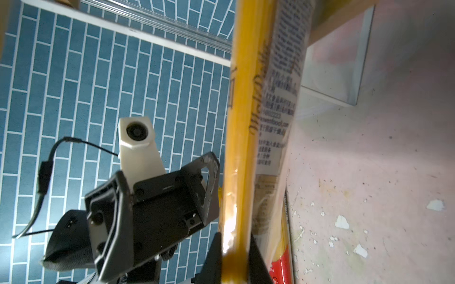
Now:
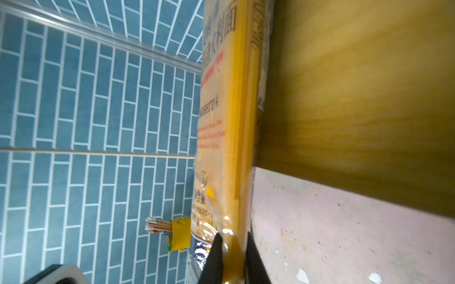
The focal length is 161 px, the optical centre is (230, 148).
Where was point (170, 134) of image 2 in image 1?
[208, 111]
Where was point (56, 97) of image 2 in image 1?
[121, 73]
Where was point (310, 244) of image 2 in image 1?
[352, 187]
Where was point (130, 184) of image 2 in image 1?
[172, 153]
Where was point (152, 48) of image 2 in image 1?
[197, 29]
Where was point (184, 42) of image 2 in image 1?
[225, 20]
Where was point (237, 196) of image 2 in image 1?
moved
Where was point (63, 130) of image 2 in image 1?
[125, 101]
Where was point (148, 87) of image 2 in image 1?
[192, 67]
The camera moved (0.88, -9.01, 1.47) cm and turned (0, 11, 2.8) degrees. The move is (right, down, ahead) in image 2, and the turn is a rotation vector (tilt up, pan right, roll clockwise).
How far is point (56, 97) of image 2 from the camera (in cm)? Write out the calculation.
Same point in image 1: (121, 73)
Lens distortion: small, but non-square pixels can throw off triangulation
Estimated depth ~ 48.3 cm
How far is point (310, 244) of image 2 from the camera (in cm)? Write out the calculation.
Same point in image 1: (352, 187)
Lens distortion: small, but non-square pixels can throw off triangulation
Estimated depth ~ 24.0 cm
